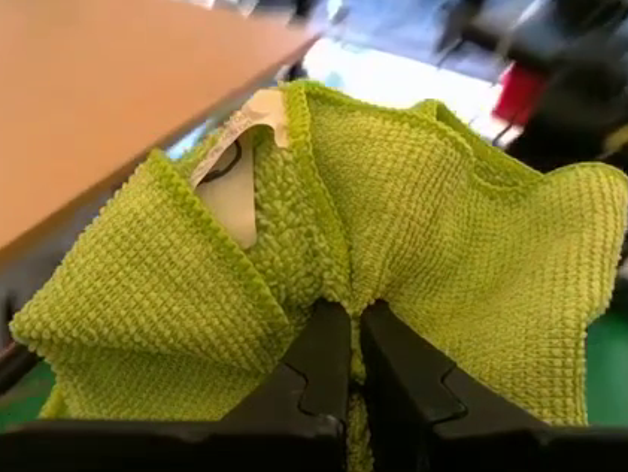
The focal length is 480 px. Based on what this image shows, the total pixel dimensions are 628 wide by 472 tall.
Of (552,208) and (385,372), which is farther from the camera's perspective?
(552,208)

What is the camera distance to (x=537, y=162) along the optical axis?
1.289ft

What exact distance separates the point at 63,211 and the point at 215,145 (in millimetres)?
557

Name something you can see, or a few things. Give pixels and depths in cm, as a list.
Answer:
- lime green towel (410, 223): 10.9 cm

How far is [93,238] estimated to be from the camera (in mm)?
99

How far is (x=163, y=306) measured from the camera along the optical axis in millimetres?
95

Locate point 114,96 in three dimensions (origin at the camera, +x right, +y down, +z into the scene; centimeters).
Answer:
(-34.3, -23.9, 81.1)

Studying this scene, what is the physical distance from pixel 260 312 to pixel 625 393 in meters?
0.547

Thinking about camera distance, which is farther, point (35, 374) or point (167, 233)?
point (35, 374)

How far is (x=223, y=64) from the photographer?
0.967 m

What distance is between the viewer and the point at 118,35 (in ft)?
3.359

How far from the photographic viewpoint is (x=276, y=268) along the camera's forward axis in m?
0.104

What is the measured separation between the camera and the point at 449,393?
0.065 metres

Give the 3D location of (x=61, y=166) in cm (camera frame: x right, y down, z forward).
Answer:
(-34.5, -9.5, 64.2)

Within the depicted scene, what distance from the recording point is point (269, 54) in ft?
3.401

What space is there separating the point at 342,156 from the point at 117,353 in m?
0.066

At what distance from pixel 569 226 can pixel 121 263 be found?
0.098 metres
